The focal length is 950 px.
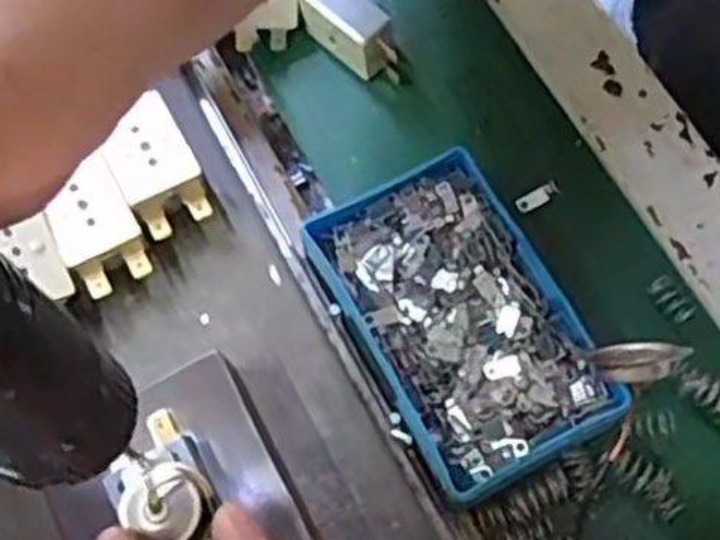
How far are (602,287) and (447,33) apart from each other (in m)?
0.12

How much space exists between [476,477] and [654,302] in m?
0.10

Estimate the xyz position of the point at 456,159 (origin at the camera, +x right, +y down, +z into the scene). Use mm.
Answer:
(36, -41, 355)

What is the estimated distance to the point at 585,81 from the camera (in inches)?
15.17

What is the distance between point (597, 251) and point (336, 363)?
0.11 metres

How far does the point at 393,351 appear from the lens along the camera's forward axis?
342mm

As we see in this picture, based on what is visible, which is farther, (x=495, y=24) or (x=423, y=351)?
(x=495, y=24)

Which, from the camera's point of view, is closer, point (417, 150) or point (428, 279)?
point (428, 279)

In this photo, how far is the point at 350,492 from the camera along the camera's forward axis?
0.31 m

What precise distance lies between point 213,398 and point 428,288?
0.294 feet

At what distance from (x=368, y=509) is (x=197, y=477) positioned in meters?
0.06

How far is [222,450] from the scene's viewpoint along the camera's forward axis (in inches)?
11.67

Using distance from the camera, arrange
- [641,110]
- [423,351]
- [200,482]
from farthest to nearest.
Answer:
[641,110]
[423,351]
[200,482]

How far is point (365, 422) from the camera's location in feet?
1.05

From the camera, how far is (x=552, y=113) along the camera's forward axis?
0.38 metres

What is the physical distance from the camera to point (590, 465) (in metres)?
0.33

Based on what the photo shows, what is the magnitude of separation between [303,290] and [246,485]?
0.08 meters

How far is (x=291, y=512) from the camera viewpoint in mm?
286

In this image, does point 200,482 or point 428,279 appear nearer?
point 200,482

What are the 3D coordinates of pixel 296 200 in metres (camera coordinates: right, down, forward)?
(-0.025, -0.027, 0.374)

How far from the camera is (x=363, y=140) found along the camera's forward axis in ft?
1.28

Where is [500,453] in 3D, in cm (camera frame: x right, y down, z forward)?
(4.8, 6.3, 32.3)

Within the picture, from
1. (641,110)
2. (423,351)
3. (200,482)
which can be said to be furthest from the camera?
(641,110)
